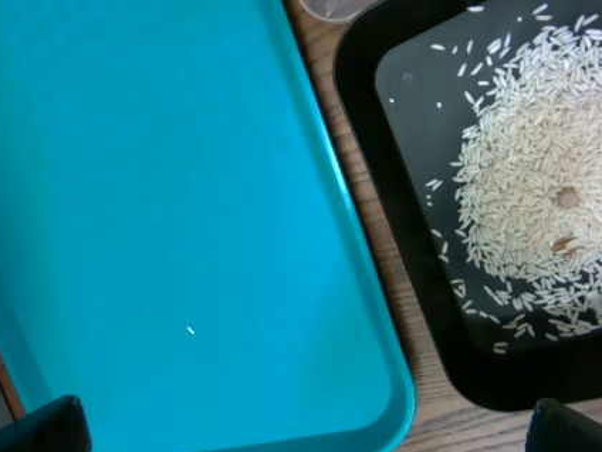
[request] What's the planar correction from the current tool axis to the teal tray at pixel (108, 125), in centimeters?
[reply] 12.6 cm left, 2.5 cm up
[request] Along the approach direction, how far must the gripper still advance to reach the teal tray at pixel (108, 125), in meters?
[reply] 0.224 m
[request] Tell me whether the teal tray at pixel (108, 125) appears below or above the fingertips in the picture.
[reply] above
